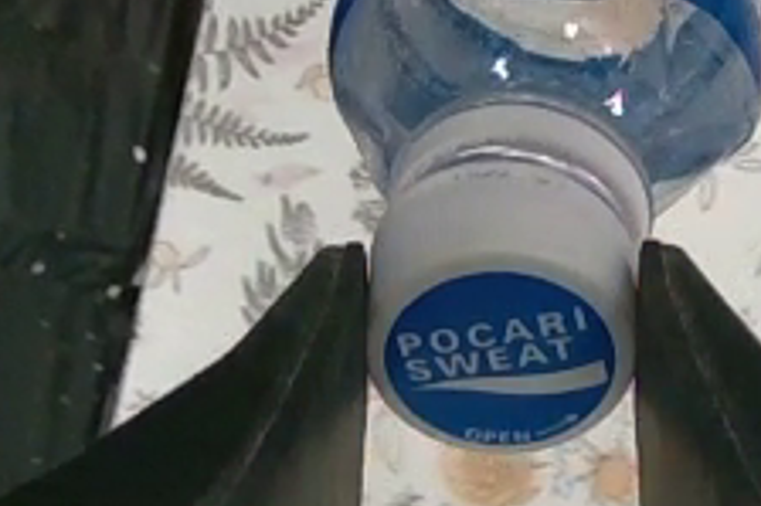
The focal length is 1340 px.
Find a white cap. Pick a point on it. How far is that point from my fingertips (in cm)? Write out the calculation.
Where the fingertips would meet: at (508, 275), depth ≈ 14.9 cm
White cap: at (514, 222), depth ≈ 13.8 cm
Ahead = object depth - fingertip depth = 13.8 - 14.9 = -1.1 cm
Right of the fingertips ≈ 0.1 cm
Down from the fingertips ≈ -0.7 cm
Straight-line distance = √(ahead² + right² + down²) = √((-1.1)² + 0.1² + (-0.7)²) = 1.3 cm
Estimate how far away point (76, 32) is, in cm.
38.2
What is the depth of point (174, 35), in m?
0.38
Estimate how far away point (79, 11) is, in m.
0.38
